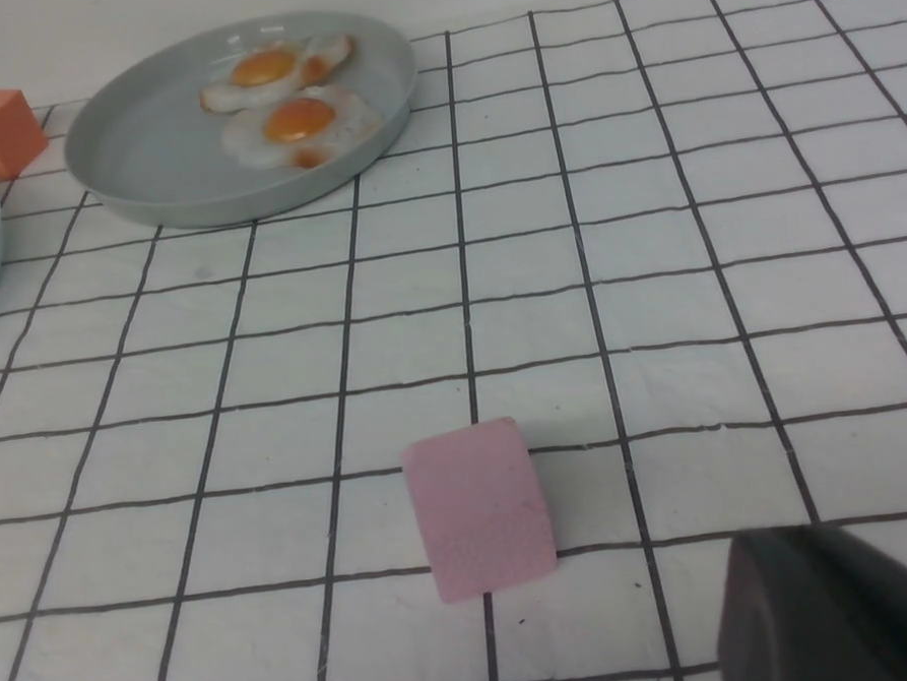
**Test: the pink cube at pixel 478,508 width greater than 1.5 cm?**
yes

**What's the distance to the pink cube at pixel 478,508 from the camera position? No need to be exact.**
25 cm

